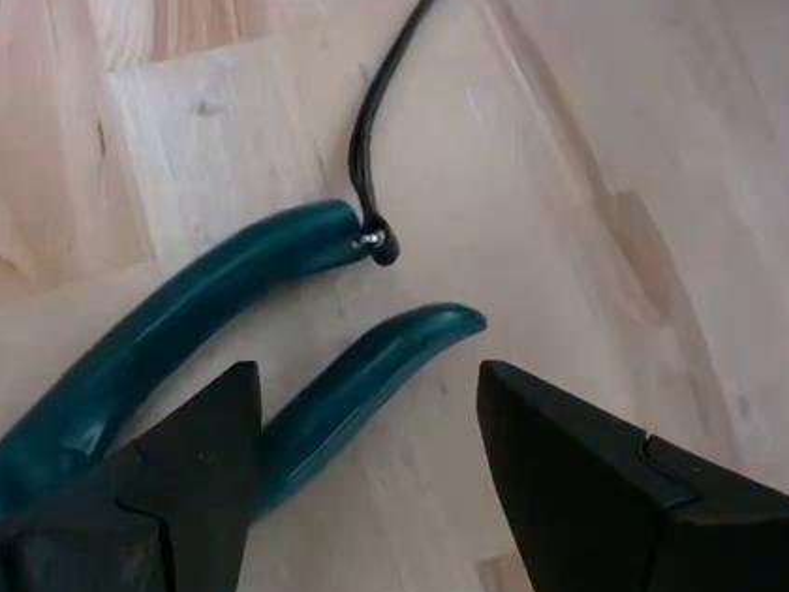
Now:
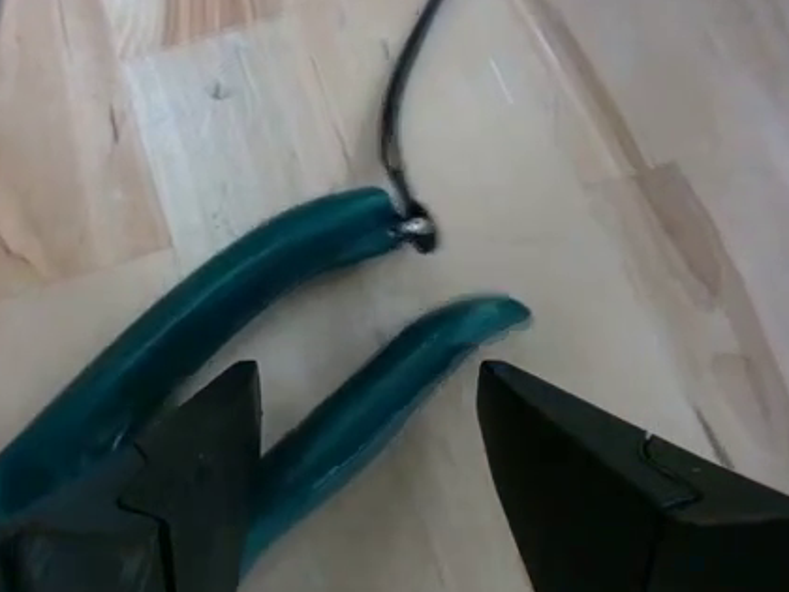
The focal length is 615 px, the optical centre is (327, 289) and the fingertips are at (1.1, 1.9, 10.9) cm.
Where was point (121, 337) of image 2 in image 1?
[102, 341]
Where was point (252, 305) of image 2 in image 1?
[227, 310]
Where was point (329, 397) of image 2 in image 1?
[295, 399]
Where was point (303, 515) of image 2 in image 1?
[268, 511]
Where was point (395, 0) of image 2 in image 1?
[374, 26]
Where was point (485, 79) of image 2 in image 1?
[458, 105]
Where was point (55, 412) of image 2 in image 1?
[40, 415]
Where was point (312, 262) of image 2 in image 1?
[283, 269]
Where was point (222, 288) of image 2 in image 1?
[200, 293]
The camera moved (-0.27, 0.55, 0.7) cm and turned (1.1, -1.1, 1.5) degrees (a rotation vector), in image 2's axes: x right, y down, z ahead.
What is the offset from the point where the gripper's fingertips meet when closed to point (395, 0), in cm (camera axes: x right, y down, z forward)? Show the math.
In image 1: (374, 26)
Lens distortion: small
Corrected for the turn = (374, 26) rotated by (-1.1, 1.1, -1.5) degrees = (379, 38)
Disparity in y = 38 − 0 = 38 px
Pixels from centre = 38 − 289 = -251 px
Depth = (focal length × move down − pixels from centre × move ahead) / disparity = (615 × 0.55 − (-251) × 0.7) / 38 = (338.25 − (-175.7)) / 38 = 513.95 / 38 = 13.5 cm
Right of the camera = (x − centre x) × depth / focal length = (395 − 327) × 13.5 / 615 = 1.5 cm
Down from the camera = (y − centre y) × depth / focal length = (0 − 289) × 13.5 / 615 = -6.3 cm
From the fingertips = (right, down, depth) − fingertips = (1.5, -6.3, 13.5) − (1.1, 1.9, 10.9) = (0.4, -8.2, 2.6) cm
Would closing now pinch that exact spot? no
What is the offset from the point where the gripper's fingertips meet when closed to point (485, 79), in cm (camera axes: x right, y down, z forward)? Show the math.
In image 1: (458, 105)
Lens distortion: small
Corrected for the turn = (458, 105) rotated by (-1.1, 1.1, -1.5) degrees = (465, 114)
Disparity in y = 114 − 79 = 35 px
Pixels from centre = 114 − 289 = -175 px
Depth = (focal length × move down − pixels from centre × move ahead) / disparity = (615 × 0.55 − (-175) × 0.7) / 35 = (338.25 − (-122.5)) / 35 = 460.75 / 35 = 13.2 cm
Right of the camera = (x − centre x) × depth / focal length = (485 − 327) × 13.2 / 615 = 3.4 cm
Down from the camera = (y − centre y) × depth / focal length = (79 − 289) × 13.2 / 615 = -4.5 cm
From the fingertips = (right, down, depth) − fingertips = (3.4, -4.5, 13.2) − (1.1, 1.9, 10.9) = (2.3, -6.4, 2.3) cm
Would closing now pinch that exact spot? no
